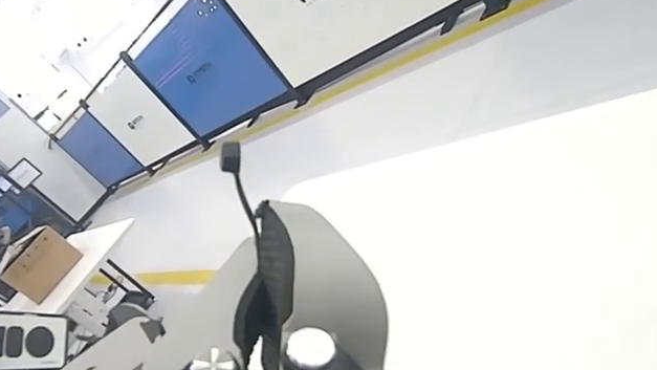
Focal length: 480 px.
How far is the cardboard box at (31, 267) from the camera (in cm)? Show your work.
Real size ≈ 23.3 cm
Edge pixels: (12, 288), (61, 236)
Size in pixels = √((61 − 12)² + (288 − 236)²) = 71 px
Depth = focal length × real size / size in pixels = 480 × 23.3 / 71 = 157.5 cm
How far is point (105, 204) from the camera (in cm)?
530.4
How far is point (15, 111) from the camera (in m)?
4.947
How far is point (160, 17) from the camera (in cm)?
333.0
